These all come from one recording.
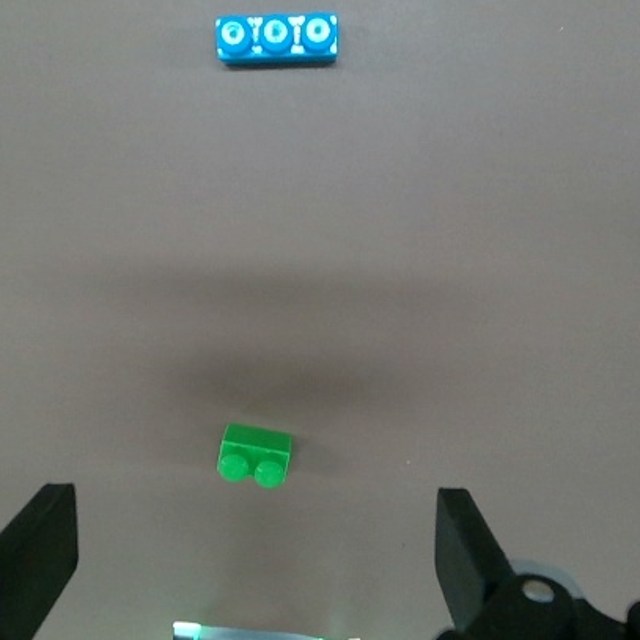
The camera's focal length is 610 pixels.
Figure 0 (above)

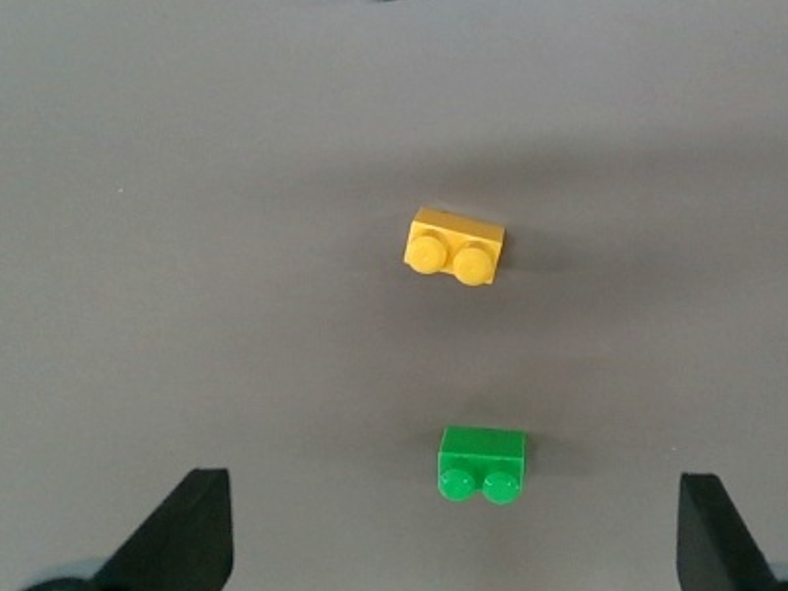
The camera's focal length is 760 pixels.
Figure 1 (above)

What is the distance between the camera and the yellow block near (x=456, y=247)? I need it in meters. 0.508 m
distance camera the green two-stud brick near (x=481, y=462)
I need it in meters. 0.555 m
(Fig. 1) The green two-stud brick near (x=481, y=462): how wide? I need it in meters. 0.063 m
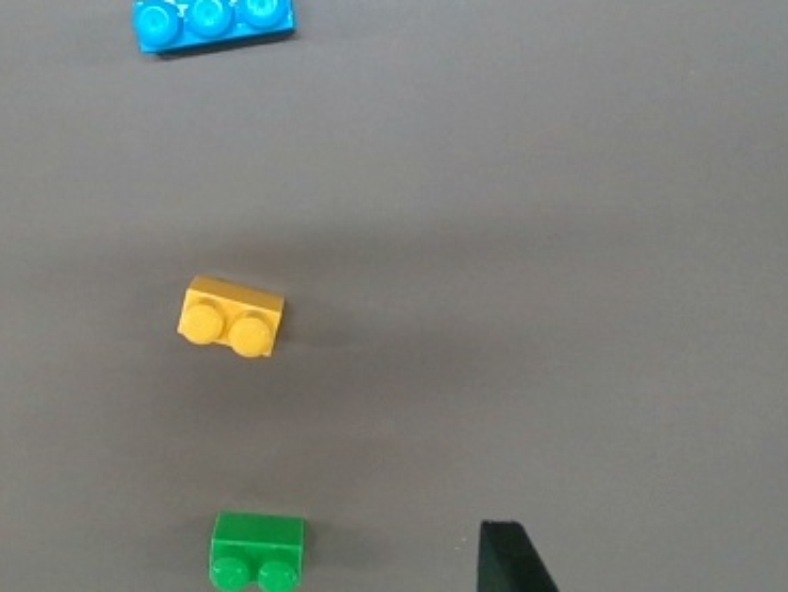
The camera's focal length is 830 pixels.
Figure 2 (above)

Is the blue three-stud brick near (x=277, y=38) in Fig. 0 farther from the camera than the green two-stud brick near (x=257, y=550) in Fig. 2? No
